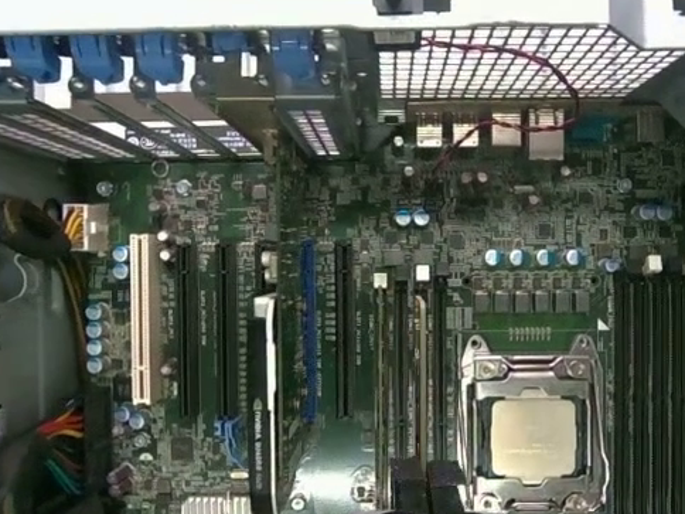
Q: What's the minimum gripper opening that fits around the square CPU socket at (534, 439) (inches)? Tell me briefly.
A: 2 inches, roughly.
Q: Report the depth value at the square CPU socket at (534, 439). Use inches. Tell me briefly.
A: About 11 inches from the camera.
